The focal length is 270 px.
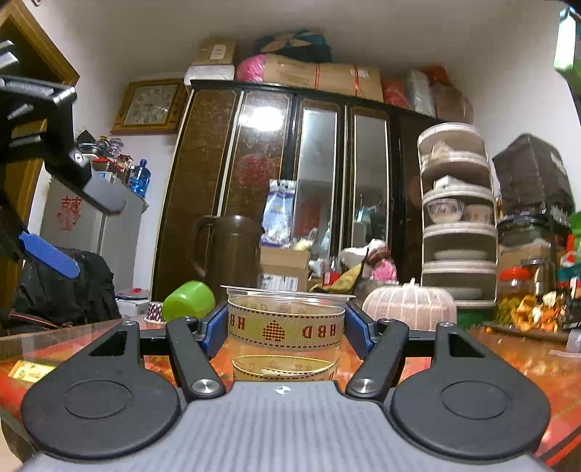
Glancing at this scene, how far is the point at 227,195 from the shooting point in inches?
52.73

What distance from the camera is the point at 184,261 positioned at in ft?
4.198

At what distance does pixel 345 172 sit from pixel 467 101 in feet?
4.019

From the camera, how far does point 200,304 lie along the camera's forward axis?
1.259 feet

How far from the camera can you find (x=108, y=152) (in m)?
1.489

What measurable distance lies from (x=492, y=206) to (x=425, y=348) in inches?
28.47

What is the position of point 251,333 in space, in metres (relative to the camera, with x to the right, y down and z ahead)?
(-0.015, 0.038, 0.108)

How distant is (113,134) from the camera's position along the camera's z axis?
6.162ft

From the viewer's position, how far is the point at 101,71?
1470mm

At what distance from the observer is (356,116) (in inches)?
57.92

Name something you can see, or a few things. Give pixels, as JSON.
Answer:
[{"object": "clear plastic cup", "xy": [286, 326]}]

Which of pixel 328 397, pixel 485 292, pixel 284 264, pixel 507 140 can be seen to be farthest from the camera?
pixel 507 140

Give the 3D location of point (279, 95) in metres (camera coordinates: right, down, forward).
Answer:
(-0.040, -0.884, 1.456)

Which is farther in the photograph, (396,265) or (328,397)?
(396,265)

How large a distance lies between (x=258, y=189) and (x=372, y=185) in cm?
61.8

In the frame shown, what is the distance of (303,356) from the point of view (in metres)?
0.106

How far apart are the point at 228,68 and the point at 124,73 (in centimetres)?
128.4

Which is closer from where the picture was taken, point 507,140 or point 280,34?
point 507,140
